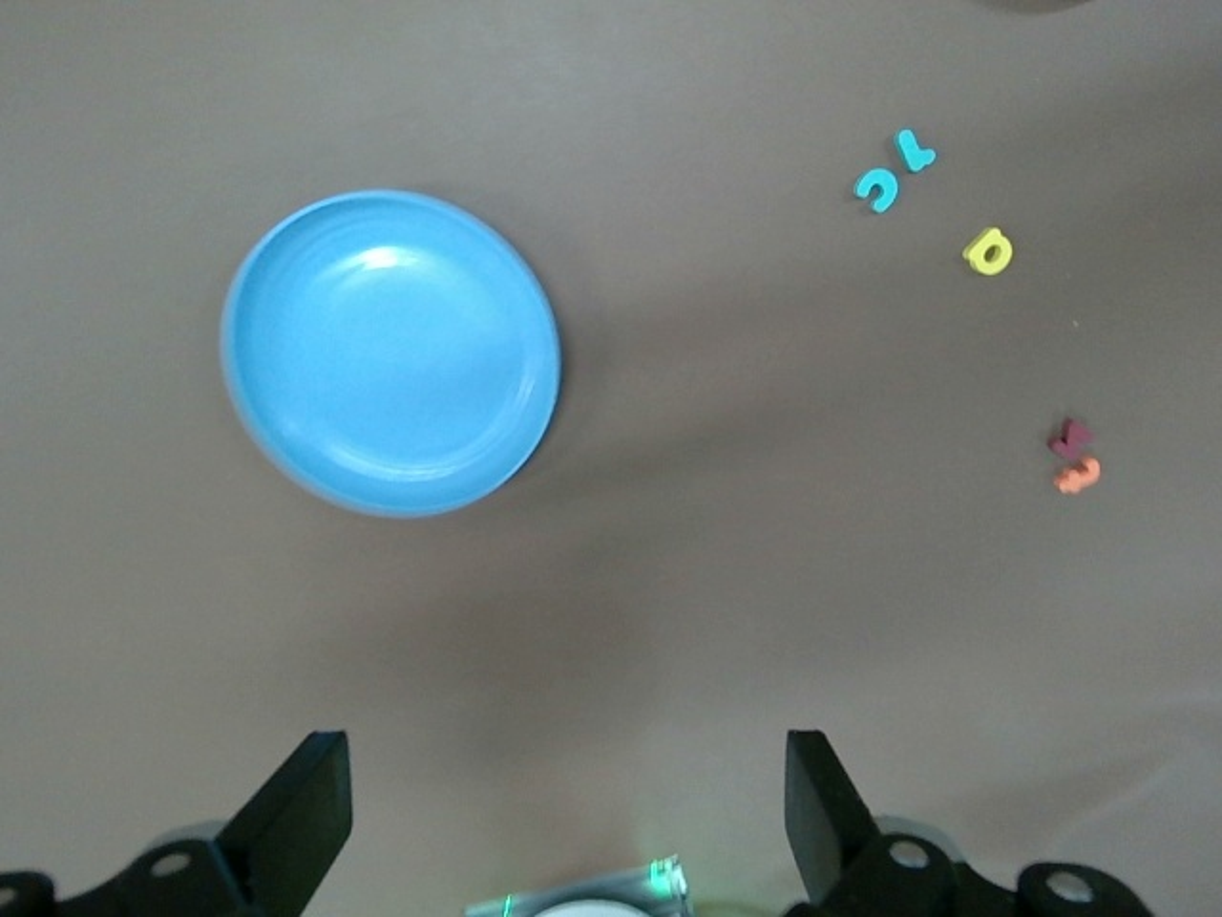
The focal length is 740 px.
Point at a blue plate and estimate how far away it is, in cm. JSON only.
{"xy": [392, 344], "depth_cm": 45.7}
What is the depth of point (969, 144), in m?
0.45
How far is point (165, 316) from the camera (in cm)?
44.8
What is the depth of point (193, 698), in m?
0.54
